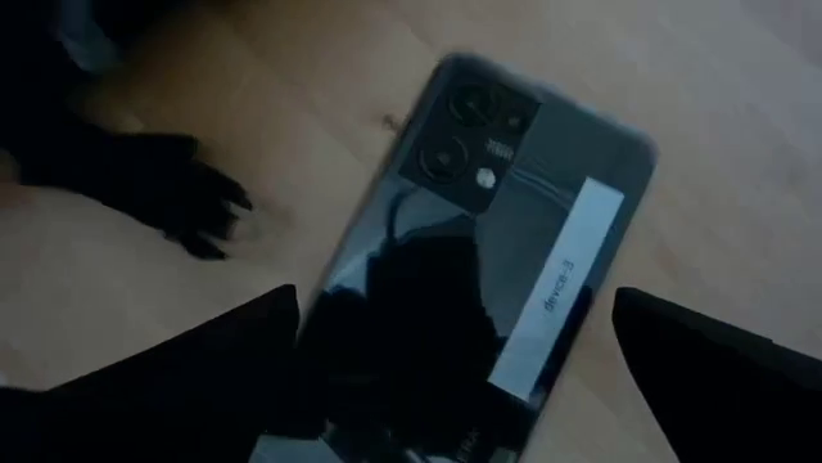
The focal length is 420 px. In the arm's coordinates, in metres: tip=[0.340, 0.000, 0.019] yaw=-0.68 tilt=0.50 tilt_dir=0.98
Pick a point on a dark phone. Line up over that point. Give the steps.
Dark phone: pixel (495, 257)
Spot straight below the gripper: (449, 302)
Gap right in the picture ≈ 0.015 m
Gap up in the picture ≈ 0.015 m
Picture right, in the arm's axes = (cos(yaw), sin(yaw)) = (cos(-0.68), sin(-0.68)) = (0.778, -0.629)
Picture up, in the arm's axes = (-sin(yaw), cos(yaw)) = (0.629, 0.778)
Move = gap right * picture right + gap up * picture up = 0.015 * (0.778, -0.629) + 0.015 * (0.629, 0.778) = (0.021, 0.002) m
New position = tip + move = (0.340, 0.000) + (0.021, 0.002) = (0.361, 0.002) m
Length of the move = sqrt(0.021^2 + 0.002^2) = 0.021 m
Lined up before moving (within 0.02 m)? 0.021 >= 0.02, so no
